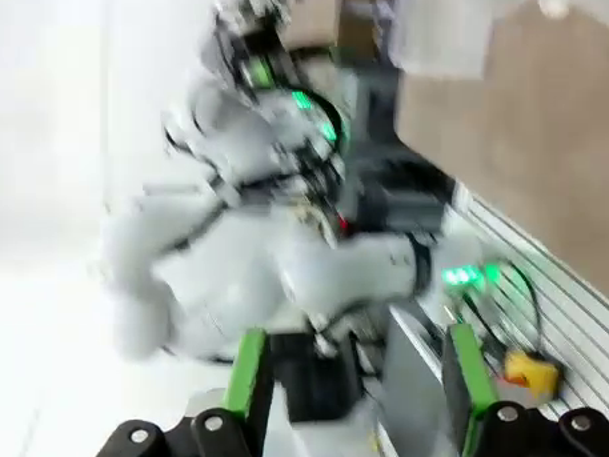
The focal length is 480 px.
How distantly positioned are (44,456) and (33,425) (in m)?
0.279

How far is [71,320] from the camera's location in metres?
3.783

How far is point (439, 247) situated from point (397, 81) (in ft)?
3.741

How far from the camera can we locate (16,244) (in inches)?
174.08

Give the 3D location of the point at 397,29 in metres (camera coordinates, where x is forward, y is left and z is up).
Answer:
(0.794, -0.162, 0.352)

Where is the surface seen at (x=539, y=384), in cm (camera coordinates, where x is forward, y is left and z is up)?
(64.1, -35.0, -23.7)

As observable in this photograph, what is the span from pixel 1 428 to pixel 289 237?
3.261 m

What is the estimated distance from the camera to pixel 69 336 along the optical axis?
3.645m

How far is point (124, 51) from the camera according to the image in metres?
3.956

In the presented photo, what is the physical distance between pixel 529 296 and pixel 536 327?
56mm

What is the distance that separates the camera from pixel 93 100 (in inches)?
162.04

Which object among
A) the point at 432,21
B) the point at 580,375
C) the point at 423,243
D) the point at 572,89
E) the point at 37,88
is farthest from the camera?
the point at 37,88

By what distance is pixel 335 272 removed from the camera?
0.786 metres

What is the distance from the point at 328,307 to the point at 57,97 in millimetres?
4223

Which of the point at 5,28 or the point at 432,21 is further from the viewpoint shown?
the point at 5,28

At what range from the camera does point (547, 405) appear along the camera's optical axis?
67.5 cm

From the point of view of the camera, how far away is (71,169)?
173.27 inches

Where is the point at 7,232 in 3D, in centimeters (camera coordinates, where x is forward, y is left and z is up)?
(450.3, 319.6, -4.7)

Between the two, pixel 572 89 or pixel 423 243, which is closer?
pixel 572 89

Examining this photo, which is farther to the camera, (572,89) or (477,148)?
(477,148)

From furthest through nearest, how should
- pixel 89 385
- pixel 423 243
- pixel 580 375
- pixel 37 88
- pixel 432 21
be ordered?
pixel 37 88 → pixel 89 385 → pixel 423 243 → pixel 432 21 → pixel 580 375

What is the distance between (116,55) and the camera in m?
3.961

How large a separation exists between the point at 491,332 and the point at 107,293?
27.64 inches
